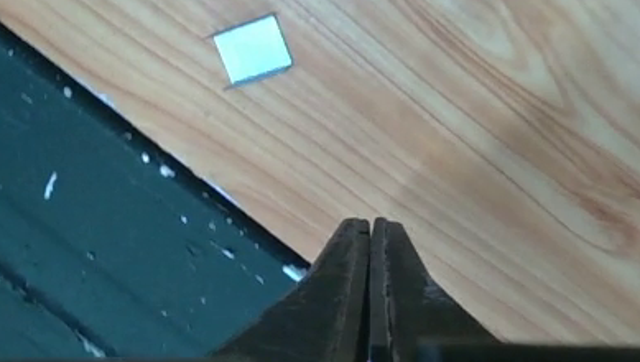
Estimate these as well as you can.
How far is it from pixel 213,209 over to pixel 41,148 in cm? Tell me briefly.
The distance of pixel 213,209 from pixel 41,148 is about 5.0 centimetres.

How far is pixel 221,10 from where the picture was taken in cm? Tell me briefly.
The distance from the camera to pixel 221,10 is 16.3 centimetres.

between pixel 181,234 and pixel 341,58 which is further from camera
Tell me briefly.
Between pixel 181,234 and pixel 341,58, the greater distance from the camera belongs to pixel 181,234.

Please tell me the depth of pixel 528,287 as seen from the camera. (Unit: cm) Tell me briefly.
The camera is separated from pixel 528,287 by 16.6 centimetres.

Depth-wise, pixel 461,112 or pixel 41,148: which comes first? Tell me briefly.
Between pixel 461,112 and pixel 41,148, the one closer to the camera is pixel 461,112.

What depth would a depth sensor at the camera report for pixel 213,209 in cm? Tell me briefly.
Pixel 213,209 is at a depth of 18.3 centimetres.

